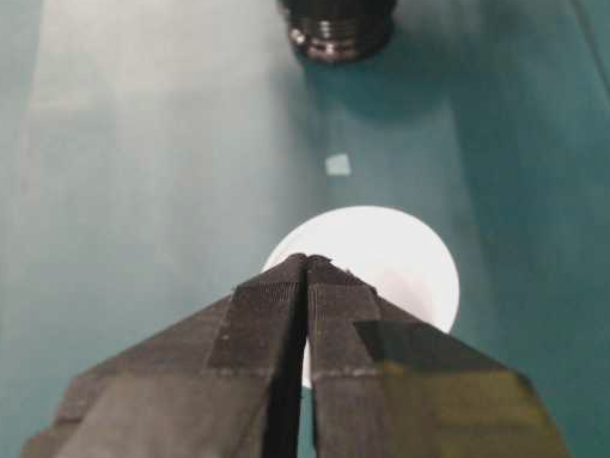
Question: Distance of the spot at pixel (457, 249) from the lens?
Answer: It's about 36.0 cm away.

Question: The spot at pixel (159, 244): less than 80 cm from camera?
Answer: yes

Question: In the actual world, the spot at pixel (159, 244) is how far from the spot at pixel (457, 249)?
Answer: Somewhere around 15.3 cm.

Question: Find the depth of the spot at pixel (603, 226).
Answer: About 35.2 cm.

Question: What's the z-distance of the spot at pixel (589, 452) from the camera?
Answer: About 29.5 cm from the camera.

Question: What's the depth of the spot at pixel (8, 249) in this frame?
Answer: Depth: 41.3 cm.

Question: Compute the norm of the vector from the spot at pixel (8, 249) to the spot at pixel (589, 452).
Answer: About 31.2 cm apart.

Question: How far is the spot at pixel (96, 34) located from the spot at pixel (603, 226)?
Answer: I'd say 34.0 cm.

